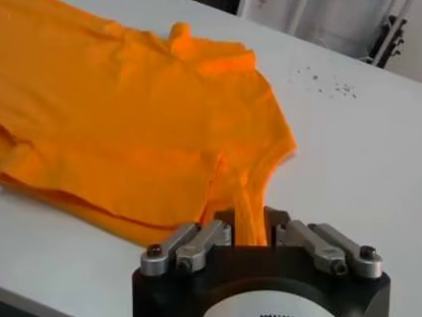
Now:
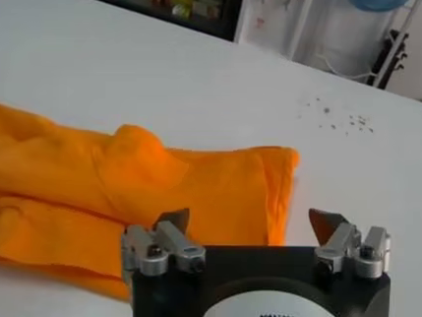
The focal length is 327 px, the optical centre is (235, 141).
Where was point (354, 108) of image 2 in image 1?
[341, 78]
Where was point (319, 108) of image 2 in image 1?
[308, 75]
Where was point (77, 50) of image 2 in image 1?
[92, 13]
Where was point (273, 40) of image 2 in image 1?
[275, 20]
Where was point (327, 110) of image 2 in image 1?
[315, 77]
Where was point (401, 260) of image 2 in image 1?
[367, 195]
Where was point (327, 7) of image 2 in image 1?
out of view
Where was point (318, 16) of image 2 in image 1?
out of view
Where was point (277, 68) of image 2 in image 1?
[274, 40]
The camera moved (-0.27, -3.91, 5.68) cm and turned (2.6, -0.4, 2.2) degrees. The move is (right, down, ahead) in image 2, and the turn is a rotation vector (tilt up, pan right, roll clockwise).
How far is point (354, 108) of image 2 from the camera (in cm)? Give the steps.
Same point in image 1: (341, 78)
Lens distortion: small
With the camera's turn undone = (341, 78) rotated by (-2.6, 0.4, -2.2) degrees = (340, 89)
Disparity in y = 89 - 108 = -19 px
Pixels from centre = 89 - 141 = -52 px
Depth = (focal length * move down - pixels from centre * move ahead) / disparity = (327 * (-3.91) - (-52) * 5.68) / (-19) = (-1278.57 - (-295.36)) / (-19) = -983.21 / (-19) = 51.7 cm
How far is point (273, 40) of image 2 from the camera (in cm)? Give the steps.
Same point in image 1: (275, 20)
Lens distortion: small
With the camera's turn undone = (275, 20) rotated by (-2.6, 0.4, -2.2) degrees = (272, 35)
Disparity in y = 35 - 40 = -5 px, too small to triangulate
Estimated depth: about 154.1 cm
